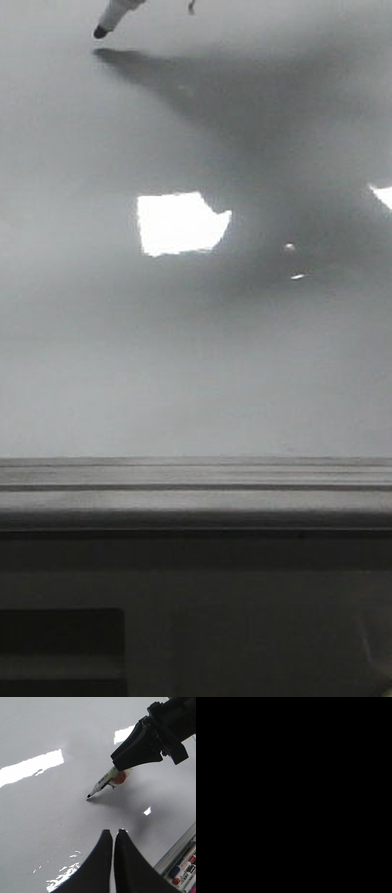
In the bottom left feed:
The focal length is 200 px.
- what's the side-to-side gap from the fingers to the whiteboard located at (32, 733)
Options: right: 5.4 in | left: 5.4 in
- left: 5.4 in
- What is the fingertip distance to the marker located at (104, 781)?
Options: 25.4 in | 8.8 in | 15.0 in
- 8.8 in
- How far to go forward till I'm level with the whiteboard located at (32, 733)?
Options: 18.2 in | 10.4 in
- 10.4 in
